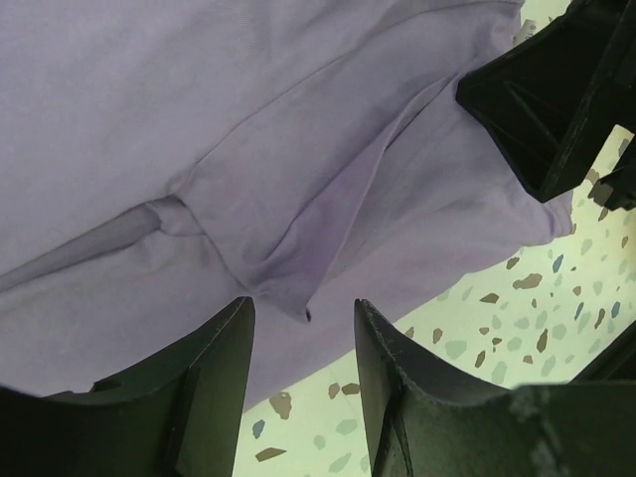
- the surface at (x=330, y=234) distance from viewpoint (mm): 184
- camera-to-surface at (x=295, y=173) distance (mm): 201
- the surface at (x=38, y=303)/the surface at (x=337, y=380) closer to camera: surface at (x=38, y=303)
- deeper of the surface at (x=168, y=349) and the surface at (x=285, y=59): surface at (x=285, y=59)
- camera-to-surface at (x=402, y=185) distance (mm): 212
